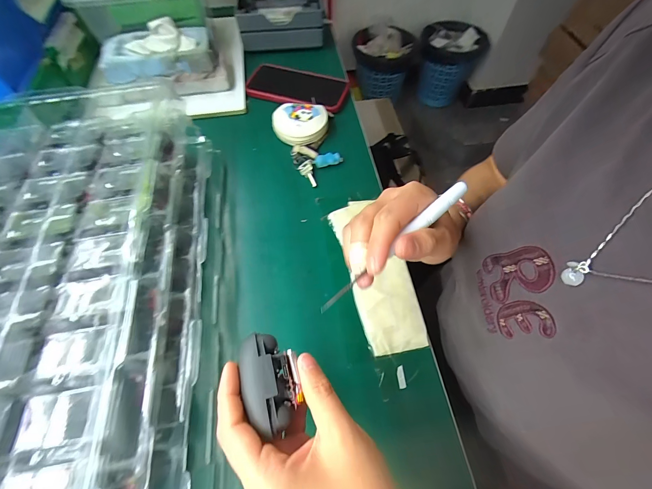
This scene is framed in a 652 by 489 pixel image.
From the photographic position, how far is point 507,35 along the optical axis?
1.145 m

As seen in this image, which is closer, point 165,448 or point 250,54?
point 165,448

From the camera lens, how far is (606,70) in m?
0.206

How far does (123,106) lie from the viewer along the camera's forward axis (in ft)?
1.199

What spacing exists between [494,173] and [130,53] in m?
0.556

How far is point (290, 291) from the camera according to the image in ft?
1.127

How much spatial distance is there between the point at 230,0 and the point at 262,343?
2.438 feet

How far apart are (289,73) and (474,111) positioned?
113.5cm

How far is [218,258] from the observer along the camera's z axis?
0.361 m

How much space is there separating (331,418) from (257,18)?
626 mm

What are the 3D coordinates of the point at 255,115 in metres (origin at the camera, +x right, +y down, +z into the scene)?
(-0.113, -0.208, 0.482)

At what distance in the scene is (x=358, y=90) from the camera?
1.248 metres

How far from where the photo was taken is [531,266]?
21.8 centimetres

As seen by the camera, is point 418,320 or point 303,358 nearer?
point 303,358

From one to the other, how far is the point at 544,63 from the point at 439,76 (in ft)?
1.299

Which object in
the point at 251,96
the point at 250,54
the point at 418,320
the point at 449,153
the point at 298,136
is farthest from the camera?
the point at 449,153

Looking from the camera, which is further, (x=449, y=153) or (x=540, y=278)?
(x=449, y=153)

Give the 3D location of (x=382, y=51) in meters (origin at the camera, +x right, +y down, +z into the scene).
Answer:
(0.218, -0.751, 1.161)

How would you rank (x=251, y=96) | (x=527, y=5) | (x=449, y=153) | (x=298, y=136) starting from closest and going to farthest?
(x=298, y=136)
(x=251, y=96)
(x=527, y=5)
(x=449, y=153)

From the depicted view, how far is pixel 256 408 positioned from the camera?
7.14 inches

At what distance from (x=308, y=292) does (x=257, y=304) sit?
2.35 inches

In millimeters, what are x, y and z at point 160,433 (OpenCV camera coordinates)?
(-138, 158, 249)

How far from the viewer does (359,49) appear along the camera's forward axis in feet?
3.836
